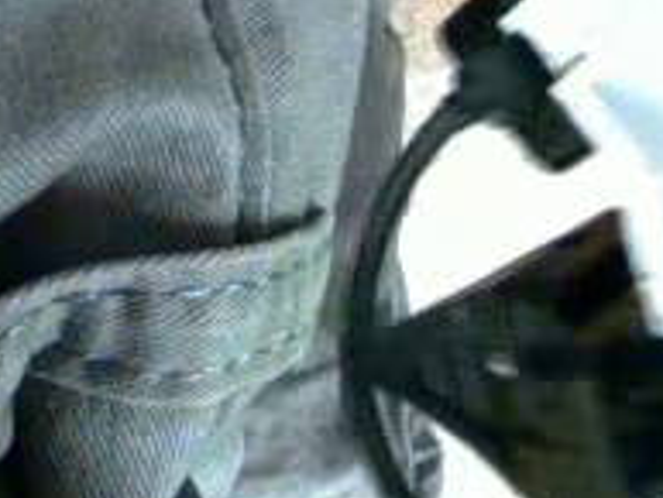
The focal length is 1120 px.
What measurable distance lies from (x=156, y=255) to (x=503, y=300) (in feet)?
0.56

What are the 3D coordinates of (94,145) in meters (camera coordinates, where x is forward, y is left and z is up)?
(0.085, 0.018, 0.008)

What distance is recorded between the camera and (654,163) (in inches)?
8.71

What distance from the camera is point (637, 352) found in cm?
22.8

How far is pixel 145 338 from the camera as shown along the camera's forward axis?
85mm

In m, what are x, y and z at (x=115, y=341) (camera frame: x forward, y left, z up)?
(0.085, 0.017, -0.007)

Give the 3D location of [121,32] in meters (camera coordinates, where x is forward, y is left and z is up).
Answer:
(0.086, 0.016, 0.017)

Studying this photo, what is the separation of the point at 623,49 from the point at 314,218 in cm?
14.5

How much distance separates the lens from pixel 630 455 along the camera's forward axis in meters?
0.22

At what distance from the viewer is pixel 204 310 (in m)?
0.09

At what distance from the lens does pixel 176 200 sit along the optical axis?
89 millimetres

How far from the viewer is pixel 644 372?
22.8cm

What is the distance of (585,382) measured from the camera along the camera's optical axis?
0.22 m

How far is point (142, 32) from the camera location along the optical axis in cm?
8.6
